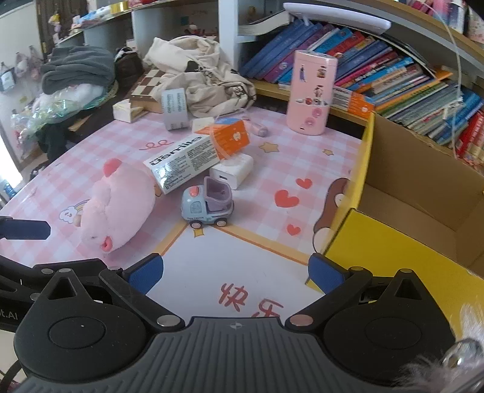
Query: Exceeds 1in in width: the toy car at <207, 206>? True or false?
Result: true
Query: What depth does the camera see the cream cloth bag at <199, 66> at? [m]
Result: 0.434m
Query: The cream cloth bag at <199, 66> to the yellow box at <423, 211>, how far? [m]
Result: 0.520m
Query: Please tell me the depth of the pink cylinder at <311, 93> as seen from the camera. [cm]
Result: 36.3cm
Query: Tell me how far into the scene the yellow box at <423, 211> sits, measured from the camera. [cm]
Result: 26.3cm
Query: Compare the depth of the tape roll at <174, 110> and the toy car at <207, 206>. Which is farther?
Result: the tape roll
